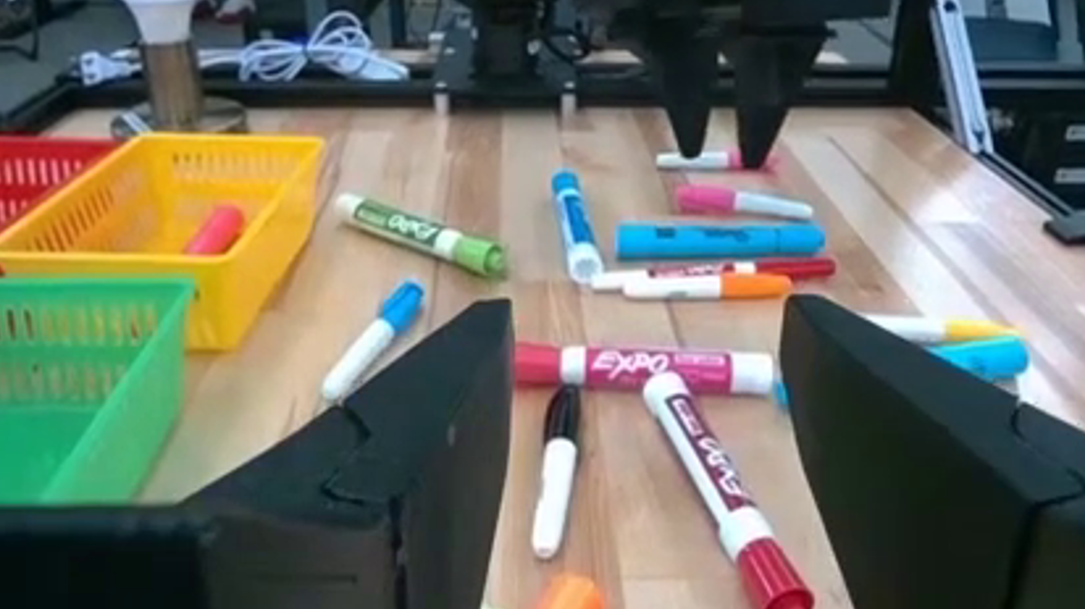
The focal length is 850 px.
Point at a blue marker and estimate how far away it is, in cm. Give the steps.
Pixel: (644, 240)
Opposite edges: (616, 241), (823, 241)
Size in pixels = 823 − 616 = 207 px
Actual size ≈ 12.3 cm
Distance = focal length × actual size / size in pixels = 850 × 12.3 / 207 = 50.5 cm
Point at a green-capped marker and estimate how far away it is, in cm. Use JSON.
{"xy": [400, 227], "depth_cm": 49.5}
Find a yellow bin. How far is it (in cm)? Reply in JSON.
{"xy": [114, 224], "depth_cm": 46.2}
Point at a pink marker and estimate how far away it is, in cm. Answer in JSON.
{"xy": [697, 198], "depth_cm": 55.3}
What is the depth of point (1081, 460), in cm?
6.5
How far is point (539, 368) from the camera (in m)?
0.379
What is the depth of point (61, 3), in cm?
435.1
